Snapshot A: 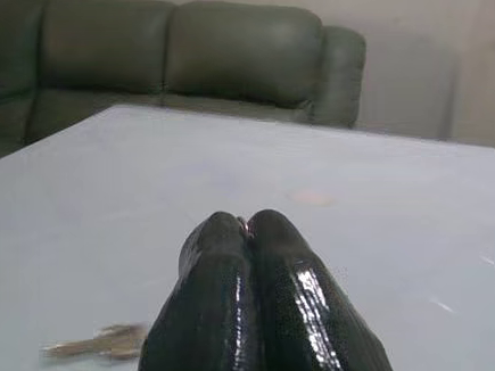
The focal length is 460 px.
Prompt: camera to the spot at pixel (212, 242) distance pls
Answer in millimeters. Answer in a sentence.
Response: I'd estimate 80 mm.

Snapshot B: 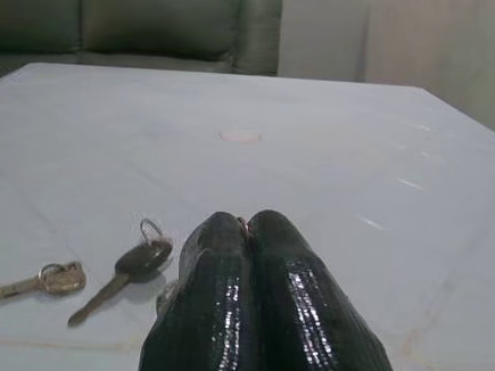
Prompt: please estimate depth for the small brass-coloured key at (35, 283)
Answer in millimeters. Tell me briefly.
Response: 263 mm or so.

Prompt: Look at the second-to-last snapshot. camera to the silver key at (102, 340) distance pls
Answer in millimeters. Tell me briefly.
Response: 265 mm from the camera.

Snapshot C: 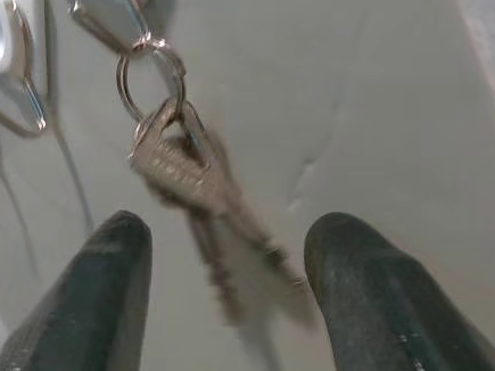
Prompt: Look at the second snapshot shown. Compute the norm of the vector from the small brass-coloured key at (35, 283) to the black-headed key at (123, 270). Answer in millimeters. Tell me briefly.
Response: Roughly 53 mm.

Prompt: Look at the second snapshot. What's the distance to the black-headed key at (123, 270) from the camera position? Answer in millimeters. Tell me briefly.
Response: Roughly 279 mm from the viewpoint.

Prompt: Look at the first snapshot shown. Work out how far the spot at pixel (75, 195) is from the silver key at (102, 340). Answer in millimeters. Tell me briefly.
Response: 243 mm

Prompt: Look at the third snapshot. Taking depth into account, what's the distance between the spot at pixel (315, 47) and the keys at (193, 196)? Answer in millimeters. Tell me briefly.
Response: ~47 mm

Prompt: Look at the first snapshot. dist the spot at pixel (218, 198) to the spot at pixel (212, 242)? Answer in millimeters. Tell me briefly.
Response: Close to 432 mm.

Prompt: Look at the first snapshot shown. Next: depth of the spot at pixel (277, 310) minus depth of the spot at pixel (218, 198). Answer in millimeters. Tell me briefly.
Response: Approximately -445 mm.

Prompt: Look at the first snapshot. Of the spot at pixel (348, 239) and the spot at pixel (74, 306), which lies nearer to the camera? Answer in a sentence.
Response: The spot at pixel (74, 306) is the nearer one.

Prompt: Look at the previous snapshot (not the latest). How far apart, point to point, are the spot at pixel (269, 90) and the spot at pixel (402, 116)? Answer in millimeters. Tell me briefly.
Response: Looks like 233 mm.

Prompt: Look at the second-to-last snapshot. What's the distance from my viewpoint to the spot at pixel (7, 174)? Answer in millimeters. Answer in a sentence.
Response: Its depth is about 403 mm.

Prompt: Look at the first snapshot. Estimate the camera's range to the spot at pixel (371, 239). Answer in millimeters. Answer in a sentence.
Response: It's roughly 459 mm from the lens.

